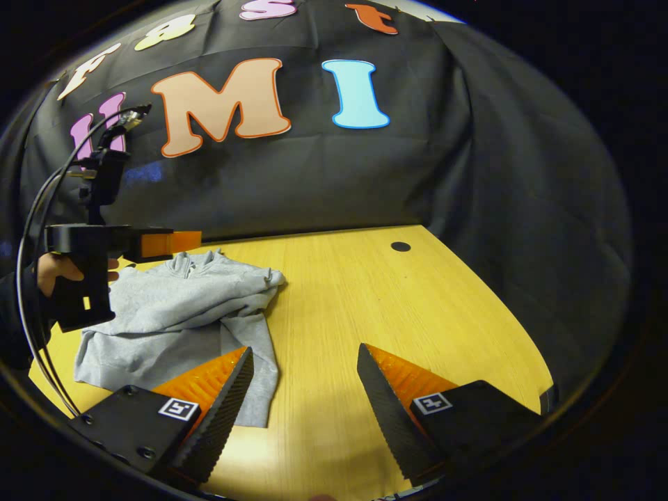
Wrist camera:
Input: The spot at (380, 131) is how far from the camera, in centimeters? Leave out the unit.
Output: 54.2
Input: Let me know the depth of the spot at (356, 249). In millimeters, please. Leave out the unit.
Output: 575
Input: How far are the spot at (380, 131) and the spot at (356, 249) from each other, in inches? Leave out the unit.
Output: 15.4
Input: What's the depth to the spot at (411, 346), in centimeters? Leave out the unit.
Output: 29.8
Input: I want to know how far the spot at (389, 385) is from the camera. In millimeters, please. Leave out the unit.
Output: 90
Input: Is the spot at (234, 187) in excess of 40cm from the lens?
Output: Yes
